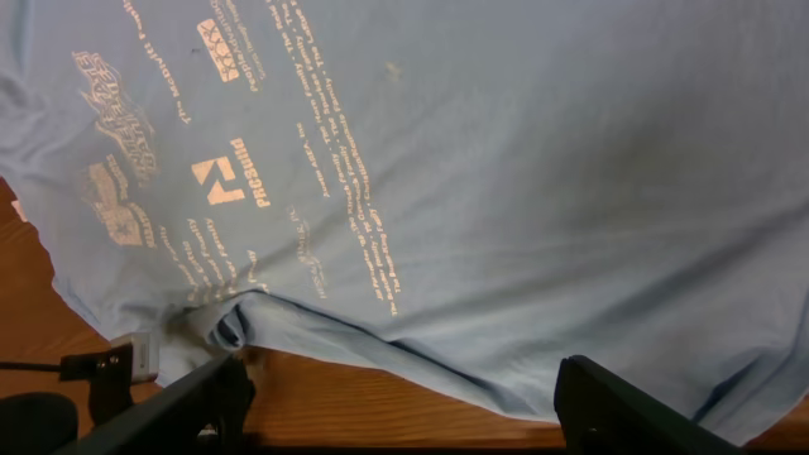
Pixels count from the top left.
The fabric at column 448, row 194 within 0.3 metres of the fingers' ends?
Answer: yes
